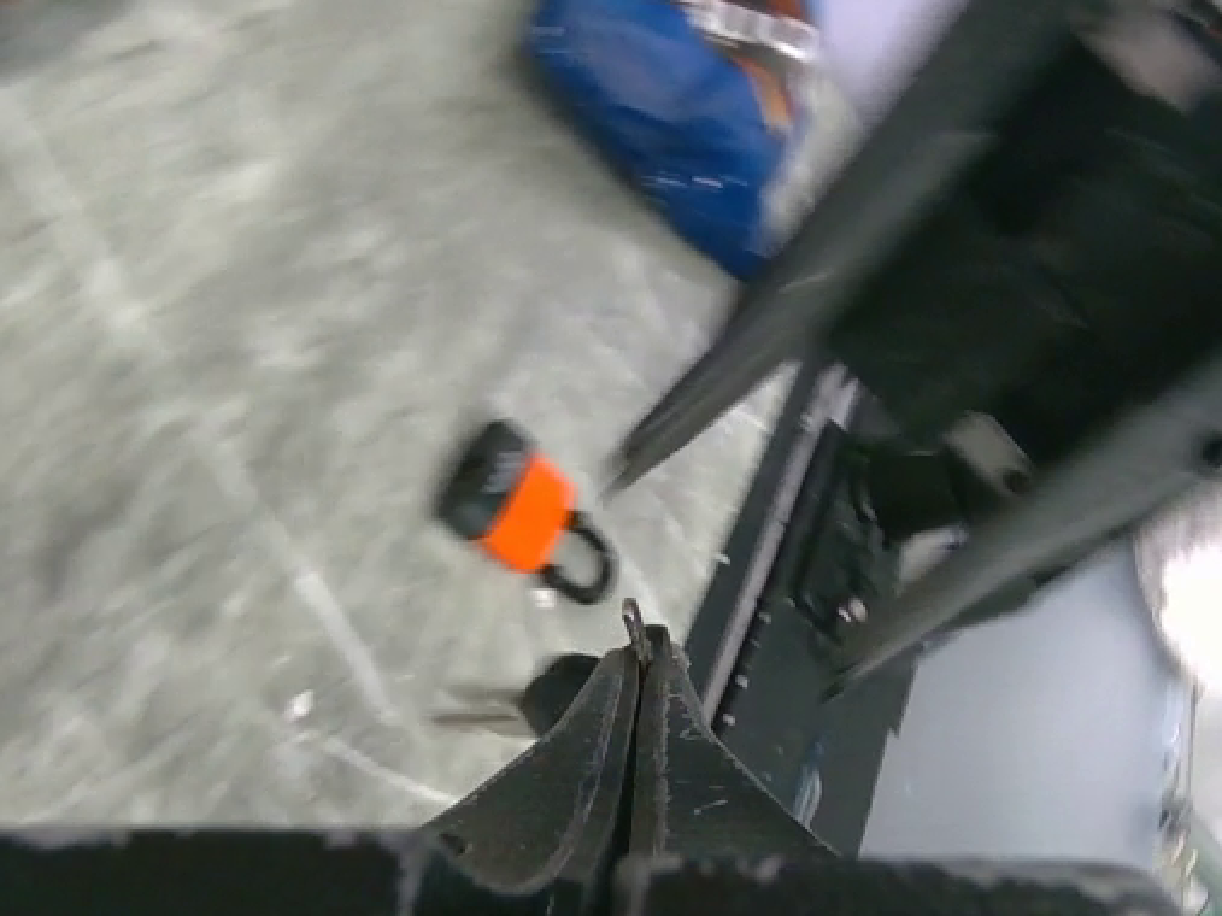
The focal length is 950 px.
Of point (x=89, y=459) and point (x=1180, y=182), point (x=89, y=459) is lower.
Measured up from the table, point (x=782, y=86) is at fifty-eight millimetres.
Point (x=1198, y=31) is two hundred seventy-one millimetres above the table.
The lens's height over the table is three hundred five millimetres.
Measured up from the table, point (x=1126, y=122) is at two hundred fifty-seven millimetres.
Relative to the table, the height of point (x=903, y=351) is two hundred one millimetres.
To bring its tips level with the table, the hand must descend one hundred ninety-four millimetres.
